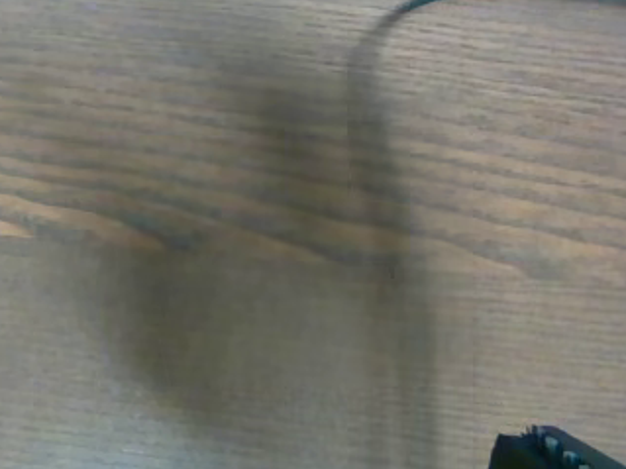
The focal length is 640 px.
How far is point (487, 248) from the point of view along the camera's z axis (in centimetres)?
30.1

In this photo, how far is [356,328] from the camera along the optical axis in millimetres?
280

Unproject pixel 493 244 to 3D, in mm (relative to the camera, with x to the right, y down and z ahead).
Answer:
(80, 4, 302)

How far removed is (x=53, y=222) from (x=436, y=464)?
0.194 meters

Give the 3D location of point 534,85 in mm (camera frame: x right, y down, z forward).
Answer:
(108, -74, 333)

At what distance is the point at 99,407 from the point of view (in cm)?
25.5

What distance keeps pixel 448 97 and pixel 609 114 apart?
7.9 centimetres

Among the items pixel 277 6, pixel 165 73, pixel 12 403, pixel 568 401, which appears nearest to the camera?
pixel 12 403

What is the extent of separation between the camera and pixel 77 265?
0.273m

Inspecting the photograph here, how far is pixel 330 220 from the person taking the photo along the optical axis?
0.969ft

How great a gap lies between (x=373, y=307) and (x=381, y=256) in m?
0.024

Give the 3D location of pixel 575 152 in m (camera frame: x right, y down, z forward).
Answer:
(0.124, -0.039, 0.323)

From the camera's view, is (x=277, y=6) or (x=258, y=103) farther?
(x=277, y=6)

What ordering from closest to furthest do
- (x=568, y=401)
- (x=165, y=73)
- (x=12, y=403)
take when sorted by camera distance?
1. (x=12, y=403)
2. (x=568, y=401)
3. (x=165, y=73)

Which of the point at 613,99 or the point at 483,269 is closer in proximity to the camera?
the point at 483,269

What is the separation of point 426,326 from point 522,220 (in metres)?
0.069

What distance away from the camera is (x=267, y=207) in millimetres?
294

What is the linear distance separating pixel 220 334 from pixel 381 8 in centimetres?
18.9

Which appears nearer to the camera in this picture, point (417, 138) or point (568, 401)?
point (568, 401)

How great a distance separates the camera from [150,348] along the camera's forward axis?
0.871 ft

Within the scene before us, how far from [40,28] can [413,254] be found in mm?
216

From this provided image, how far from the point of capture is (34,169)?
0.285 meters

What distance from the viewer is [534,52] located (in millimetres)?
340
